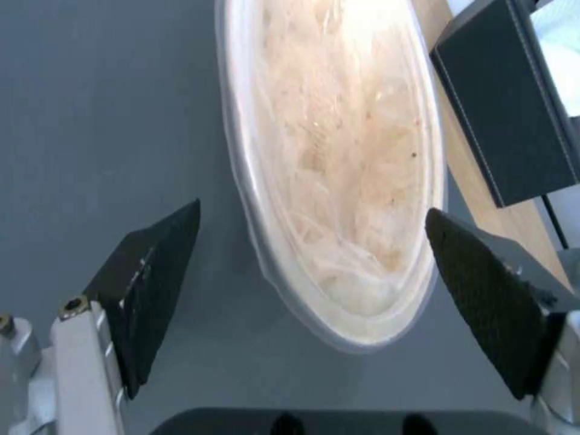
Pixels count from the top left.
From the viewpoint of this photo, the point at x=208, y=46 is 189 millimeters away.
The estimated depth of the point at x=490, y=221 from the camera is 410 millimeters.
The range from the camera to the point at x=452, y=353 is 286 millimeters.
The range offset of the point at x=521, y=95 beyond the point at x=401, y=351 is 115 millimeters.
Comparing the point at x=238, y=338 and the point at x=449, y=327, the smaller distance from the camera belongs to the point at x=238, y=338.
